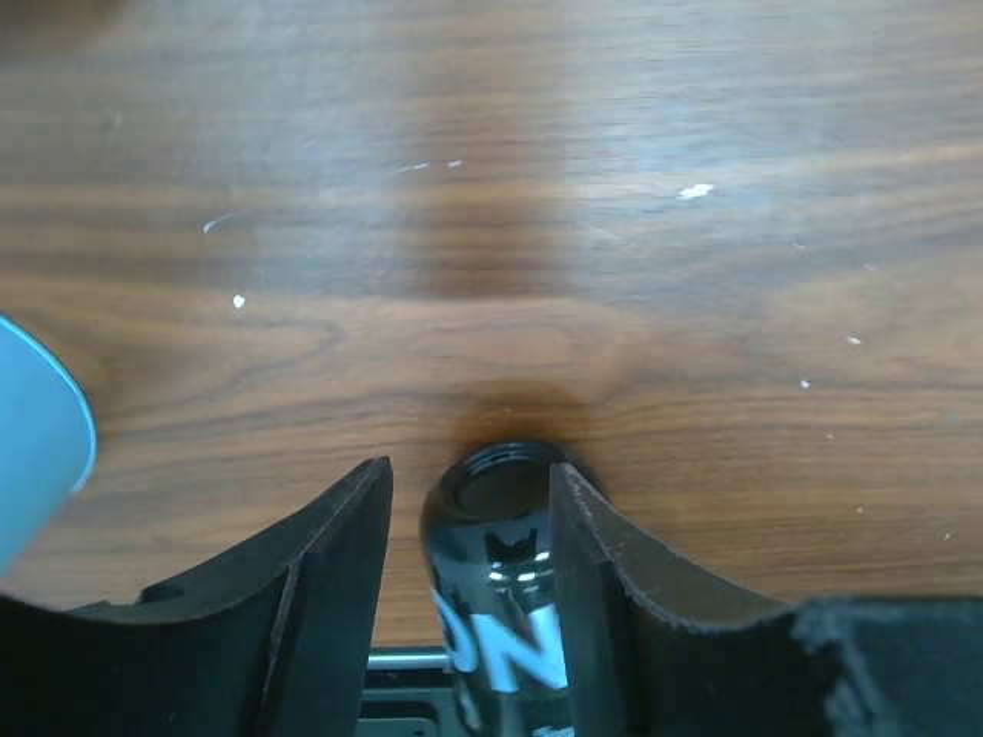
How far is it, along the gripper's heading, from the fingertips to the teal container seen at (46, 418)? Tell me briefly.

Approx. 1.7 inches.

what's the side-to-side gap from the fingers to the teal container
Tell me briefly.

Maybe 5.8 inches to the left.

